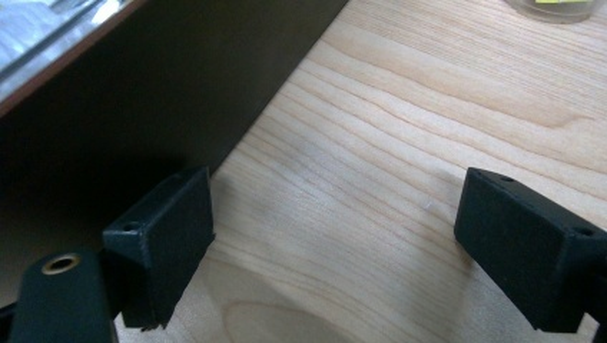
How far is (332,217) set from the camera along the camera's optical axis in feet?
0.34

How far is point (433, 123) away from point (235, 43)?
79mm

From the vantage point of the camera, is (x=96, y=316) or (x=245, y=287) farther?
(x=245, y=287)

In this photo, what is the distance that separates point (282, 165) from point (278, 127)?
1.6cm

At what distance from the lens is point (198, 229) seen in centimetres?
7.9

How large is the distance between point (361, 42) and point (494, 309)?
116 millimetres

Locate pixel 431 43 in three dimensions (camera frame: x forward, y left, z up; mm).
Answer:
(141, -59, 58)

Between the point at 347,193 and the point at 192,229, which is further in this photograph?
the point at 347,193

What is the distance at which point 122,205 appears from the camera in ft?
0.23

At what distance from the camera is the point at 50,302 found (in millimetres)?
46

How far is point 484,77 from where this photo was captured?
0.13 meters

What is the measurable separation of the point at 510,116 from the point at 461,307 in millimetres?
78

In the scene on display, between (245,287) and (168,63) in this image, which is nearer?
(168,63)

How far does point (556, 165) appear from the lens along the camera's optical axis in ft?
0.36

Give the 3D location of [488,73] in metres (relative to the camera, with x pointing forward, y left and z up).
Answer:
(0.132, -0.080, 0.042)

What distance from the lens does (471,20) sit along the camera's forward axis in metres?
0.15

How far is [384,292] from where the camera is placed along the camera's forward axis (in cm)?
9.2

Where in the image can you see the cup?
[553, 10]
